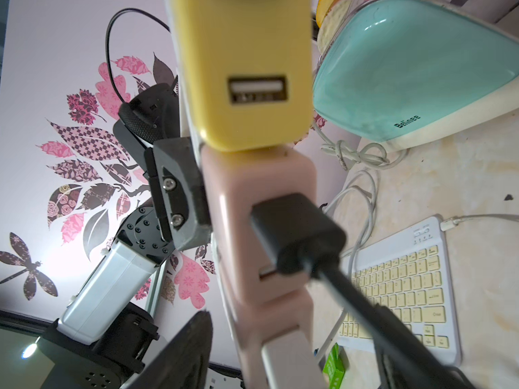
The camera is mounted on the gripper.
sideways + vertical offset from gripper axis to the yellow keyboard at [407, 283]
15.5 cm to the right / 14.9 cm down
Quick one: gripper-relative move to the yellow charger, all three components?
1.1 cm to the left / 9.4 cm up / 0.6 cm back
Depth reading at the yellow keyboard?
about 30.3 cm
